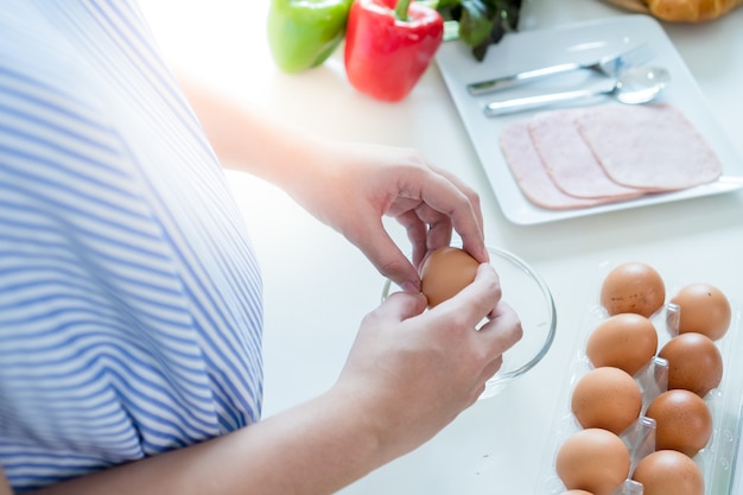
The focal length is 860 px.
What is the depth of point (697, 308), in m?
0.84
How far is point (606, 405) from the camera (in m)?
0.77
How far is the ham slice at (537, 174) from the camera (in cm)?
105.5
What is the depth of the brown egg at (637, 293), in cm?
86.4
